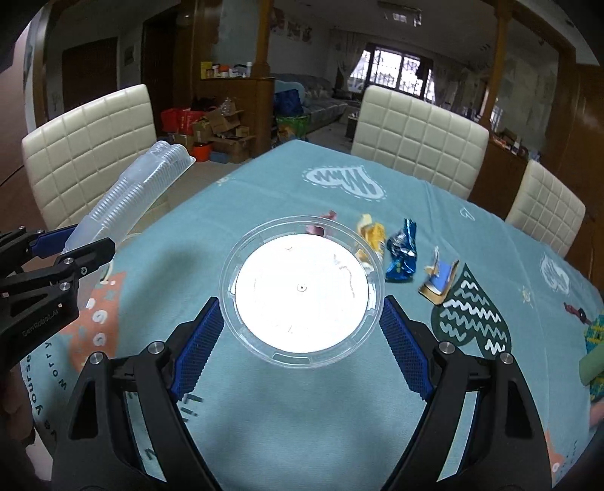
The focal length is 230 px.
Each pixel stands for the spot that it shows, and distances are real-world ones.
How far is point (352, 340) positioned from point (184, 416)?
0.150 meters

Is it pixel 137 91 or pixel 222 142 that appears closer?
pixel 137 91

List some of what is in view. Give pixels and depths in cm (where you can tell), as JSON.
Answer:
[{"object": "round clear lid", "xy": [300, 291]}, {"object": "yellow wrapper", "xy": [372, 234], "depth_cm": 29.0}, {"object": "counter", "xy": [287, 427], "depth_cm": 13.8}, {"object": "blue foil wrapper", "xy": [402, 253], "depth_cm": 26.5}]

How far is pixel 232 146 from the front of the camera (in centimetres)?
204.6

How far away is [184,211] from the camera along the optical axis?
1.047 ft

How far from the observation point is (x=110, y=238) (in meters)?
0.132

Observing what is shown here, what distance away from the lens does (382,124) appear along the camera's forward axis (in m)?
0.574

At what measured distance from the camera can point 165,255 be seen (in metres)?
0.250

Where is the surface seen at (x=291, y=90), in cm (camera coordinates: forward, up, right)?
(228.8, 176.3, -11.0)

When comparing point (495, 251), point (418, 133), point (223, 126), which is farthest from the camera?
point (223, 126)

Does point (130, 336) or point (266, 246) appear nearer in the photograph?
point (266, 246)

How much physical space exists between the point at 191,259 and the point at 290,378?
173 millimetres

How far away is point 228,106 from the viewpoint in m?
1.890

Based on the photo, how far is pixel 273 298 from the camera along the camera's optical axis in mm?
117

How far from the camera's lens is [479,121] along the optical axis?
4.098 feet

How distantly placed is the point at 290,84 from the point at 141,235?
2.715 metres

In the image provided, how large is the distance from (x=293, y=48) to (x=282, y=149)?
410.5 cm

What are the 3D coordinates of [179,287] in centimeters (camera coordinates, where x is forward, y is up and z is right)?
(22.1, -4.8, -12.9)
